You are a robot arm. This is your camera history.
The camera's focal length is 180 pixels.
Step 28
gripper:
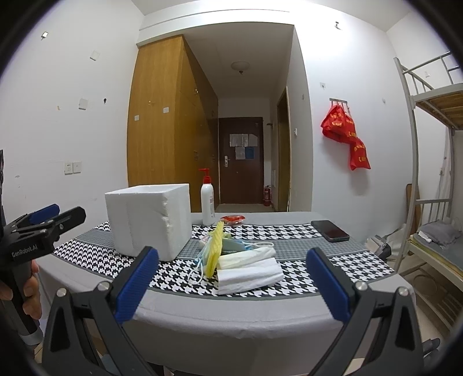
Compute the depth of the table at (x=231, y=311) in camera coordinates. 0.23 m
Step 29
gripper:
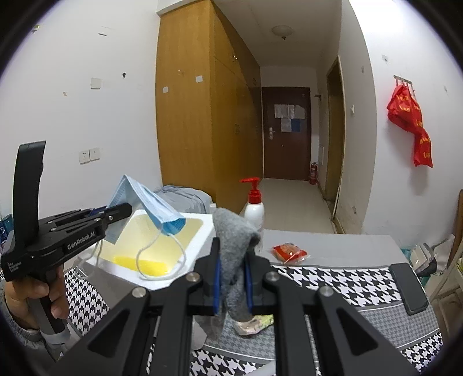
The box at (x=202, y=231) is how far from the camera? 0.24 m
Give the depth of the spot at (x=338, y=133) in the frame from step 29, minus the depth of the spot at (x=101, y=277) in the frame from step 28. 1.86 m
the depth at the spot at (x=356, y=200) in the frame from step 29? 1.29 m
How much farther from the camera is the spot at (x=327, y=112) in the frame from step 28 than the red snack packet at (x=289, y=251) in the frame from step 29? 0.89 m
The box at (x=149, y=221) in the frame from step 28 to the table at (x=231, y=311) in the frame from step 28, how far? 0.25 m
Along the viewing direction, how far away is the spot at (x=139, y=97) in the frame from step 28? 1.50 m
